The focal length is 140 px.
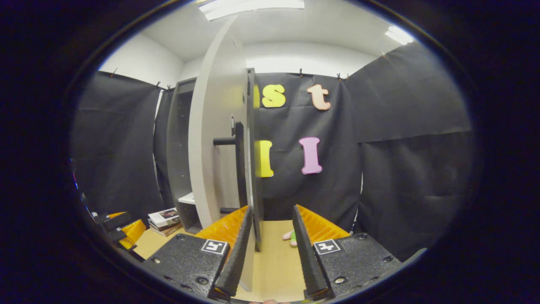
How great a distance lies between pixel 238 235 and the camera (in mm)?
84

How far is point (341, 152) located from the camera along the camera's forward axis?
0.975 meters

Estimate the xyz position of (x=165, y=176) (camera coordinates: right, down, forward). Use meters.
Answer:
(-0.944, 0.218, 0.935)

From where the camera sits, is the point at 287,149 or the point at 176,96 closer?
the point at 176,96

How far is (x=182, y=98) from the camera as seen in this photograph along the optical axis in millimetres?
503

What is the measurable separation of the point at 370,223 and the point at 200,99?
1.294 metres

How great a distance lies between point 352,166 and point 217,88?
1107 mm

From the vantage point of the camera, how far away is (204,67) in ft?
0.361

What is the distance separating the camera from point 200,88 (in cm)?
11.0

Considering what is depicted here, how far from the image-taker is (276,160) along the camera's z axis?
1045mm

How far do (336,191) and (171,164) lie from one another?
1138 millimetres

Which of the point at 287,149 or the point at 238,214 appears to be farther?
the point at 287,149

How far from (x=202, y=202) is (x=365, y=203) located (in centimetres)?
120.7

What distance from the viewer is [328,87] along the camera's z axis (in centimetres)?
99.7

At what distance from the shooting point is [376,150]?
2.508 feet

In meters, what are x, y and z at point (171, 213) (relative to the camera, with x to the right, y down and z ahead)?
(-0.695, 0.463, 0.681)

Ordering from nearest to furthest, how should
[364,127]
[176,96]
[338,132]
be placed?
1. [176,96]
2. [364,127]
3. [338,132]

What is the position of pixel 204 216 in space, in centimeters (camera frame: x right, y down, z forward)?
(-6.7, 7.0, 11.1)

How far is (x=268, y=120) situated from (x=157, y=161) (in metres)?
1.102

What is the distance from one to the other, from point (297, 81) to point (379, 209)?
1391 mm

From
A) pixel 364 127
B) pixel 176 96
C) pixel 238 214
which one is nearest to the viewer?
pixel 238 214

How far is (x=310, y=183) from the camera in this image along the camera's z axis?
1.012 meters
